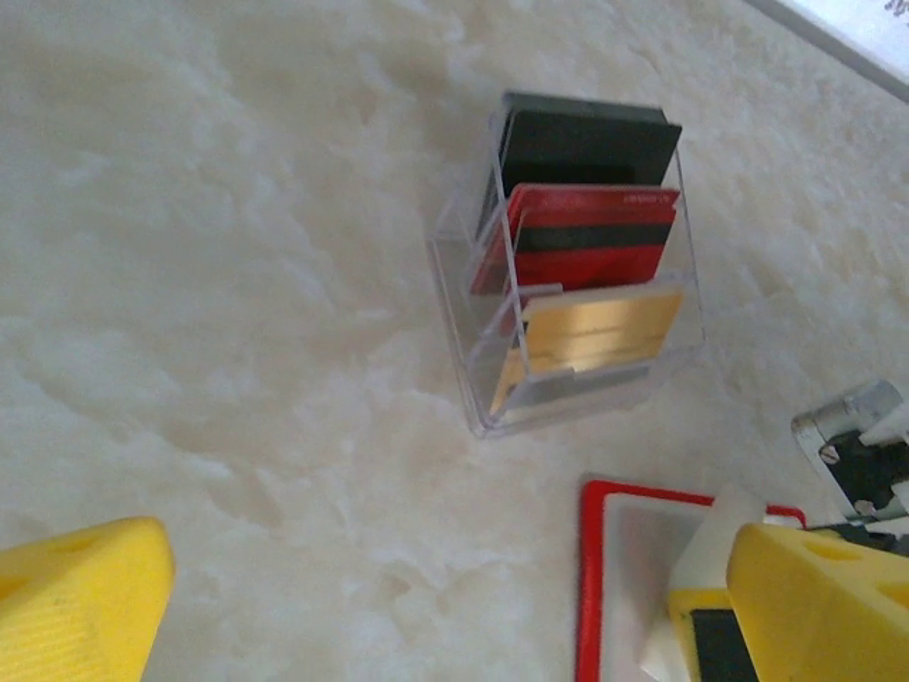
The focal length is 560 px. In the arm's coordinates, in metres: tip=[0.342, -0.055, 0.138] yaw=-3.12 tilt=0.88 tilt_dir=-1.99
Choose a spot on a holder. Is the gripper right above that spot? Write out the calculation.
Holder: at (590, 310)
Where the gripper would land: (287, 538)
Offset right in the image ≈ 0.101 m
Offset up in the image ≈ 0.088 m
Image right, in the arm's axes = (cos(yaw), sin(yaw)) = (cos(-3.12), sin(-3.12)) = (-1.000, -0.022)
Image up, in the arm's axes = (-sin(yaw), cos(yaw)) = (0.022, -1.000)
Move = offset right × image right + offset up × image up = 0.101 × (-1.000, -0.022) + 0.088 × (0.022, -1.000) = (-0.099, -0.090) m
New position = tip + move = (0.342, -0.055) + (-0.099, -0.090) = (0.243, -0.145) m
Length of the move = √((-0.099)² + (-0.090)²) = 0.134 m
Lined up (within 0.02 m)? 0.134 ≥ 0.02, so no
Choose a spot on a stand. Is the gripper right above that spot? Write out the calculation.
Stand: at (476, 375)
Where the gripper would land: (287, 538)
Offset right in the image ≈ 0.070 m
Offset up in the image ≈ 0.066 m
Image right, in the arm's axes = (cos(yaw), sin(yaw)) = (cos(-3.12), sin(-3.12)) = (-1.000, -0.022)
Image up, in the arm's axes = (-sin(yaw), cos(yaw)) = (0.022, -1.000)
Move = offset right × image right + offset up × image up = 0.070 × (-1.000, -0.022) + 0.066 × (0.022, -1.000) = (-0.069, -0.068) m
New position = tip + move = (0.342, -0.055) + (-0.069, -0.068) = (0.273, -0.123) m
Length of the move = √((-0.069)² + (-0.068)²) = 0.097 m
Lined up (within 0.02 m)? 0.097 ≥ 0.02, so no
